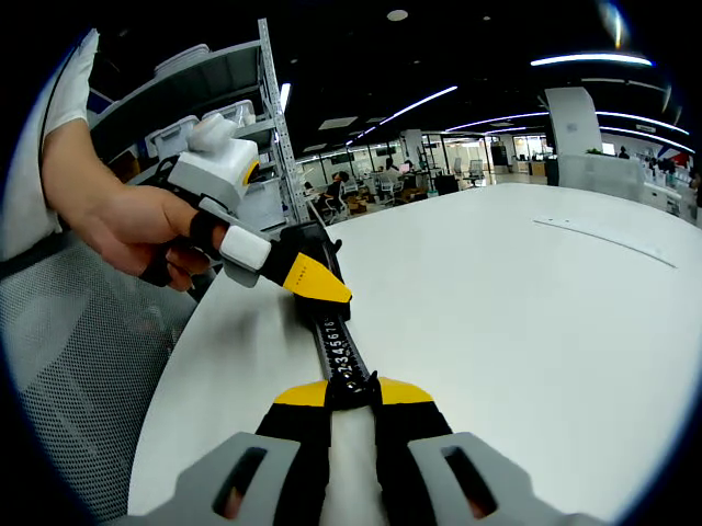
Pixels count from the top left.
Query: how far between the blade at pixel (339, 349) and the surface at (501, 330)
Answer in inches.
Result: 4.5in
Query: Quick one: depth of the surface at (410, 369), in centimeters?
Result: 13.2cm
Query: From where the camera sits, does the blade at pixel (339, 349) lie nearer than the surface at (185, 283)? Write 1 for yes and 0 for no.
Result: 1
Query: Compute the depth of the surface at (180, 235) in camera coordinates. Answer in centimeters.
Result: 14.7cm
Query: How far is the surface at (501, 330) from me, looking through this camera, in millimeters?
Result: 136mm
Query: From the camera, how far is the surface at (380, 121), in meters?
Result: 4.740m
